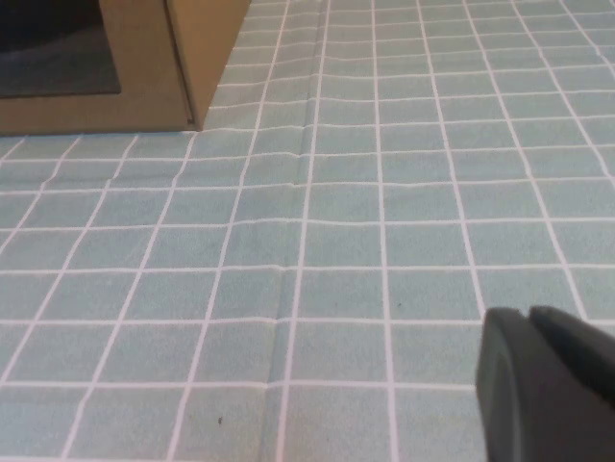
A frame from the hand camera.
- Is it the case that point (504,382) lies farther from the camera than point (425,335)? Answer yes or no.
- No
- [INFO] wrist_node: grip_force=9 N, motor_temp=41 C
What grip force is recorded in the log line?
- The recorded grip force is 9 N.
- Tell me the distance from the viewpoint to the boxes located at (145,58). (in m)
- 0.412 metres
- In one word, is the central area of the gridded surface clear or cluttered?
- Clear
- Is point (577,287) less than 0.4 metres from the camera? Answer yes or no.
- Yes
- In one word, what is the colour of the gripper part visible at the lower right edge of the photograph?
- Black
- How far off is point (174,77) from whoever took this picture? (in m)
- 0.420 metres
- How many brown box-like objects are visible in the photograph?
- There is one brown box-like object visible.
